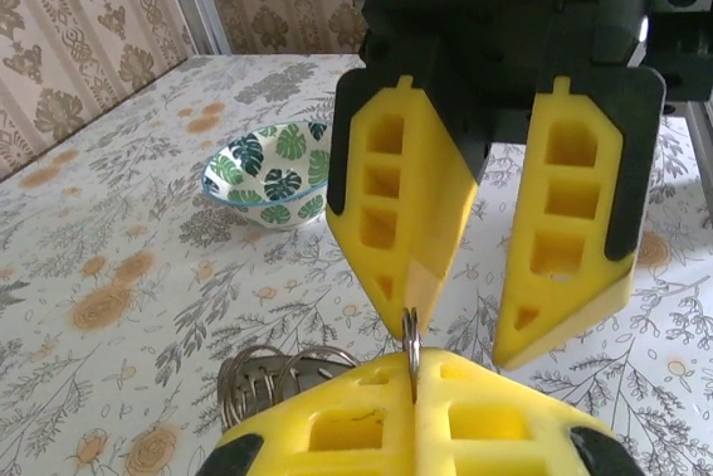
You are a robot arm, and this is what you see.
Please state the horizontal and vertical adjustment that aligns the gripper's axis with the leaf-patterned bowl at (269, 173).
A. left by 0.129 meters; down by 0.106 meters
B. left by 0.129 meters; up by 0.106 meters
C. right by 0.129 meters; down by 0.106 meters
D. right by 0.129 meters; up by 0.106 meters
A

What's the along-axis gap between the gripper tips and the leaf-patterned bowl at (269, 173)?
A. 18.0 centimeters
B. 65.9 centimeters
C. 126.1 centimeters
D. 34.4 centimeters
D

